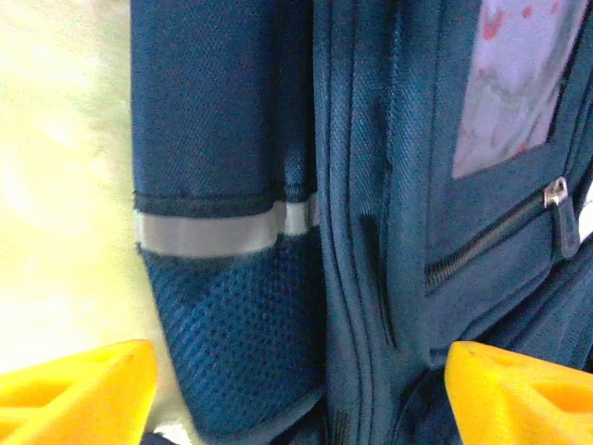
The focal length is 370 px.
State the gripper-frame displacement from the fingertips to the backpack @ column 363, row 175.

right by 1.8 cm, up by 3.1 cm and forward by 3.4 cm

Please estimate how far the zip @ column 554, row 199 lies ahead of the gripper tips along its pointing axis.

9.0 cm

What side-to-side motion aligns the claw with the zip @ column 554, row 199?

right by 12.1 cm

